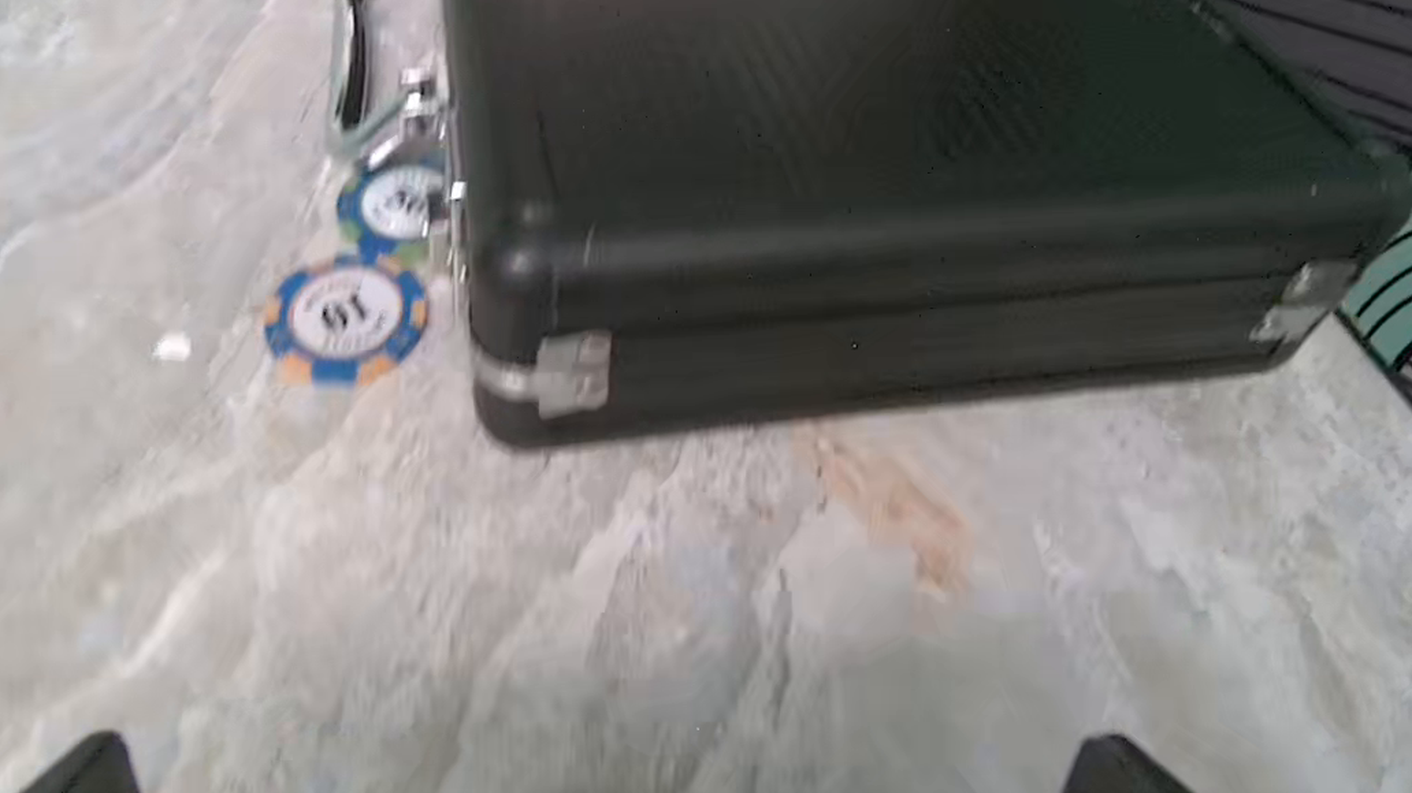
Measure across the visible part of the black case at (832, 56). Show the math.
True size ≈ 19.8 cm
Edge pixels: (449, 80), (1234, 31)
Size in pixels = √((1234 − 449)² + (80 − 31)²) = 787 px
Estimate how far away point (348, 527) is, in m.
0.199
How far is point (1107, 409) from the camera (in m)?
0.235
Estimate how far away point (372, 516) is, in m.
0.201
